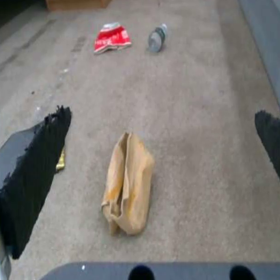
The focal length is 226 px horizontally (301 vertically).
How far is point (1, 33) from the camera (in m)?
1.295
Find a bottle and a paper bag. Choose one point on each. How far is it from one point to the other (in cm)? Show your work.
Bottle: pixel (156, 37), depth ~ 92.0 cm
Paper bag: pixel (127, 183), depth ~ 45.0 cm
Offset across the image ~ 35.4 cm
Depth offset = 92.0 - 45.0 = 47.0 cm
Total distance = sqrt(offset across the image**2 + depth offset**2) = sqrt(35.4**2 + 47.0**2) = 58.8 cm
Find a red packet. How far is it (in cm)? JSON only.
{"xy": [111, 37], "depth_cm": 100.9}
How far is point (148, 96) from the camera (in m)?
0.740
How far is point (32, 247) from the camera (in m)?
0.443
